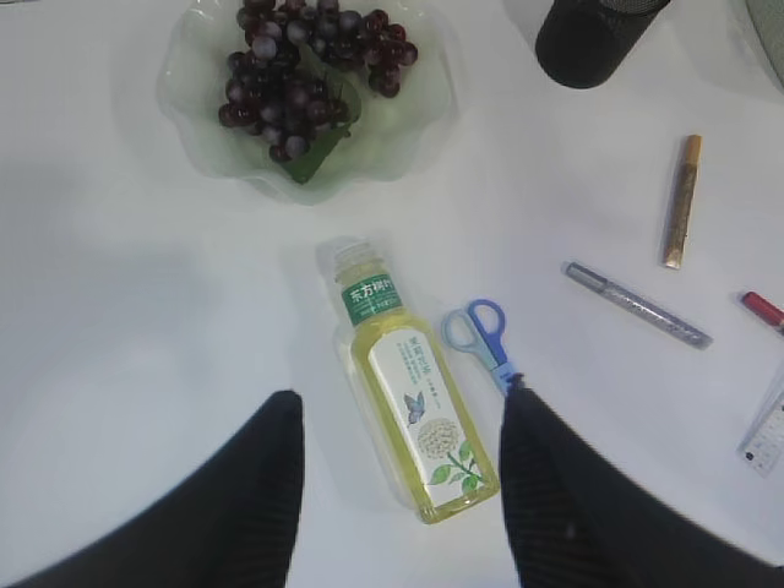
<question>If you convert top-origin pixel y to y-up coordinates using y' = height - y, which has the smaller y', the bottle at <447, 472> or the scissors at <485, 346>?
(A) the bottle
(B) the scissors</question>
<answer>A</answer>
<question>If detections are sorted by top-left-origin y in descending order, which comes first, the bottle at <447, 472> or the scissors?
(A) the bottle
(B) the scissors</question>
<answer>A</answer>
